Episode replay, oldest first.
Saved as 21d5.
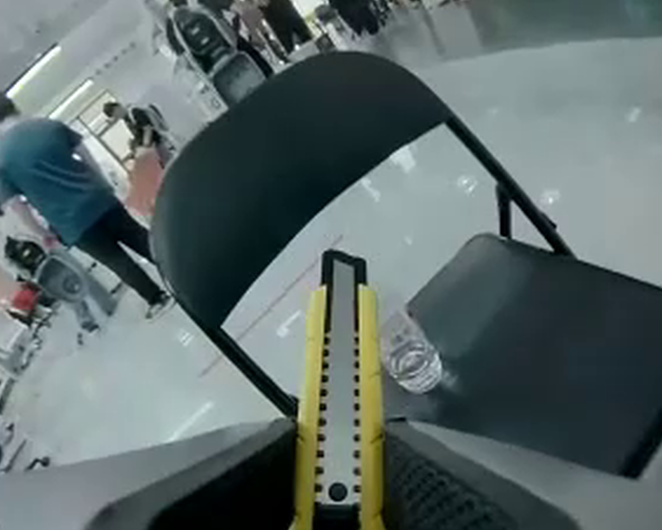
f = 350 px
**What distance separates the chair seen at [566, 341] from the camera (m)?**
0.38

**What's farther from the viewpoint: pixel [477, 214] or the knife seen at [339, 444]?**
pixel [477, 214]

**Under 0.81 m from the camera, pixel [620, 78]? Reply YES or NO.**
NO

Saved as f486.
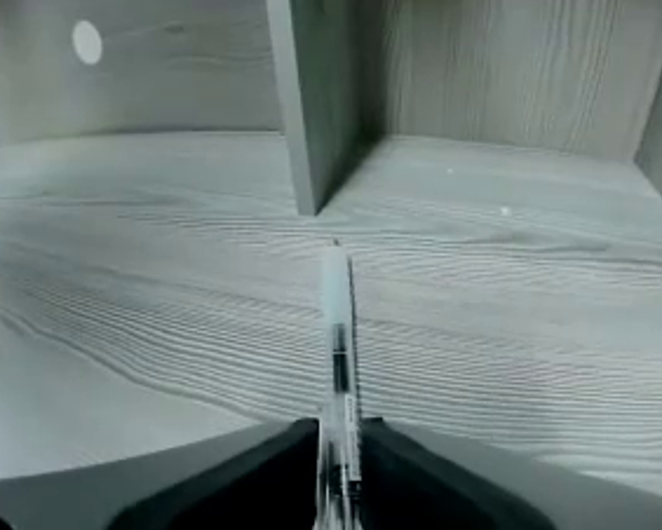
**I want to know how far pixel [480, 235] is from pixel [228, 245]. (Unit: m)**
0.14

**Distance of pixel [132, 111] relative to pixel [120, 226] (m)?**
0.21

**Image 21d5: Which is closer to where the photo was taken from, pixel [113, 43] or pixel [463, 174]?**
pixel [463, 174]

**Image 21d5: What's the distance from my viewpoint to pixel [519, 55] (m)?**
1.38

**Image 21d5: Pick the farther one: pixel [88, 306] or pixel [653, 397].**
pixel [88, 306]

